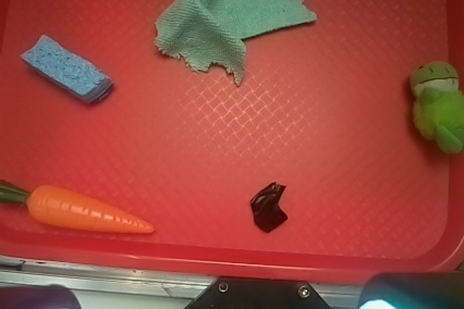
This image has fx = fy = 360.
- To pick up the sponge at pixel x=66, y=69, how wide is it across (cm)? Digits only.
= 2.7
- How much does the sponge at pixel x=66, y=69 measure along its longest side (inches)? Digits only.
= 2.6
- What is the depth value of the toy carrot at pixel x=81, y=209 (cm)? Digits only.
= 27.0
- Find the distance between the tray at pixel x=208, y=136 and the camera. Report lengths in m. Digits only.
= 0.285
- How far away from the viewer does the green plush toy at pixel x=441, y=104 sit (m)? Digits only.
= 0.256
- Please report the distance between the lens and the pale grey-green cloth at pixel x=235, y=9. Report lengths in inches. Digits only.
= 11.3
